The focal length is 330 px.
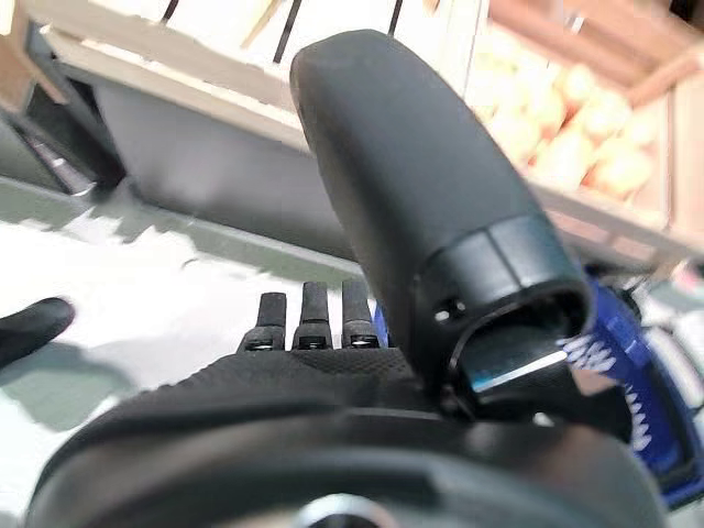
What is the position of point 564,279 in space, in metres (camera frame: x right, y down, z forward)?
(0.032, 0.004, 0.050)

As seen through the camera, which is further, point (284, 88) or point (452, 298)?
point (284, 88)

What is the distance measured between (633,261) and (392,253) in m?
0.629

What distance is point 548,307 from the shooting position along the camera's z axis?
5.5cm

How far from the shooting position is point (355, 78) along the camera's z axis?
0.235ft

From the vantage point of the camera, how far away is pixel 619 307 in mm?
514

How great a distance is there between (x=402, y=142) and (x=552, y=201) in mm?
446

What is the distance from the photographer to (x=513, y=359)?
0.054 m

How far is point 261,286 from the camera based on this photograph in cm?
70.6

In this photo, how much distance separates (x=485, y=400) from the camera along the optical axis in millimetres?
53

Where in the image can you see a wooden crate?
(616, 226)

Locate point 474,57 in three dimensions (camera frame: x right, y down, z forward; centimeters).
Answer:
(14.6, -23.2, 39.2)

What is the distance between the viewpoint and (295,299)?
0.716 metres

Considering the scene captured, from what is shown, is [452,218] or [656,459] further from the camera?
[656,459]

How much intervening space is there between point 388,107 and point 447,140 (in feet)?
0.045

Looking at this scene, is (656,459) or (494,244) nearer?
(494,244)

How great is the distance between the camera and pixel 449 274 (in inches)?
2.03
